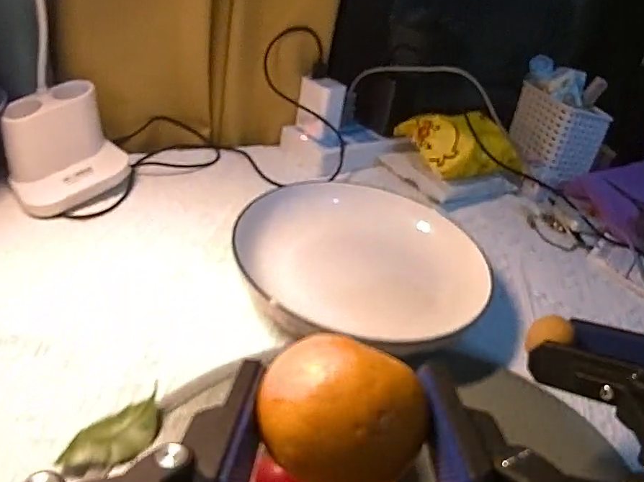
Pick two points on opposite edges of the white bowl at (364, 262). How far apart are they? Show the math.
True span ≈ 17.1 cm
Opposite edges: (233, 243), (491, 290)
Apparent span = √((491 - 233)² + (290 - 243)²) = 262 px
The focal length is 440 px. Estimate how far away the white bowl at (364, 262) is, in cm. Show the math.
Depth = focal length · true span / apparent span = 440 · 17.1 / 262 = 28.7 cm
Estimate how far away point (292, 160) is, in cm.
43.8
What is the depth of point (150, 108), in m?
0.380
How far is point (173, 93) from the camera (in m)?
0.378
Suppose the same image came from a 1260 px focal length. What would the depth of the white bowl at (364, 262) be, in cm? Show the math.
Depth = focal length · true span / apparent span = 1260 · 17.1 / 262 = 82.2 cm
